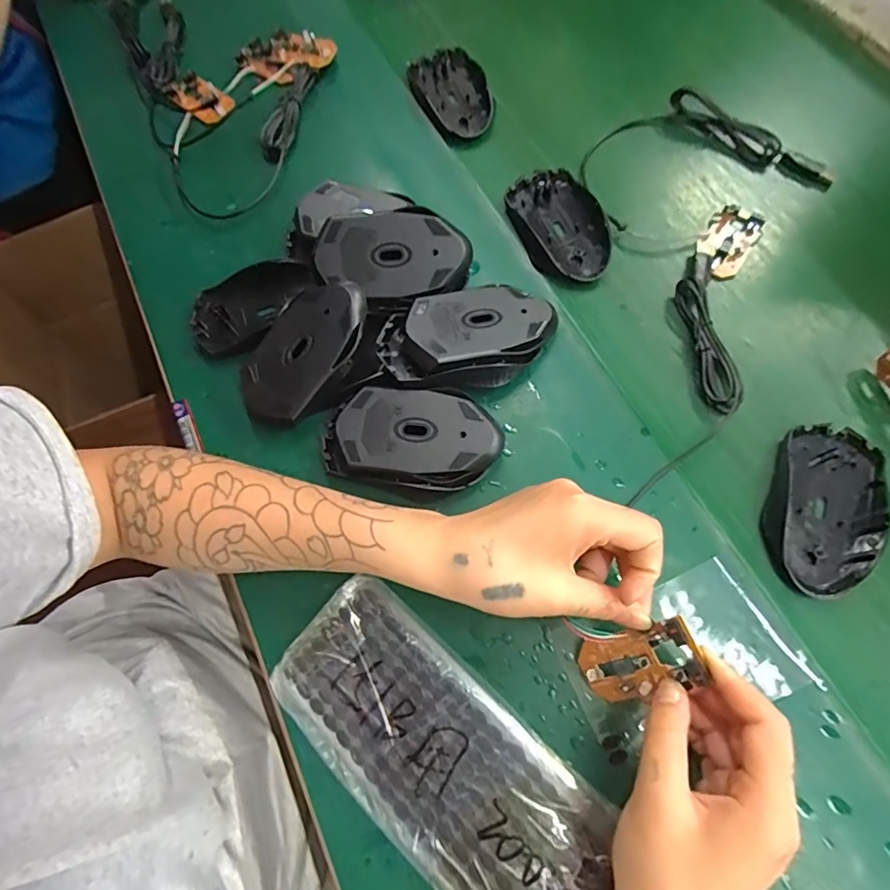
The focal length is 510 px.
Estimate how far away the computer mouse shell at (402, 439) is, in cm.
35.2
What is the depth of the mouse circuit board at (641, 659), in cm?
28.8
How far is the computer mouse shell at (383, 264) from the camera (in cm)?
37.5
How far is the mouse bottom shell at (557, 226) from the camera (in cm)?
41.8
